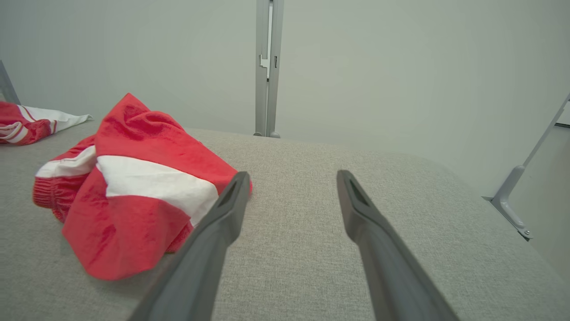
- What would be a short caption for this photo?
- Gripper near crumpled cloth
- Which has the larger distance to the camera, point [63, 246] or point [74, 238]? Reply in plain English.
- The more distant is point [63, 246].
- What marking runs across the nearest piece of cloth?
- A broad white stripe
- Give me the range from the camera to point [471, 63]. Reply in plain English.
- Roughly 66.1cm from the viewpoint.
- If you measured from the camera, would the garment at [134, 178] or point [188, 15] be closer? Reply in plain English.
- I'd say the garment at [134, 178].
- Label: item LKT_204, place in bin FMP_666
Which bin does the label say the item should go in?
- The item should go in bin FMP_666.
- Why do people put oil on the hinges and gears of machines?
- Oil reduces friction so the parts move smoothly and wear down more slowly.
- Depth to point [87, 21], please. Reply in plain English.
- 67.7cm.
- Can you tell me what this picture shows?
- A two-fingered gripper reaches over a grey fabric-like surface with crumpled red and white cloth items on the left and a pale wall behind.
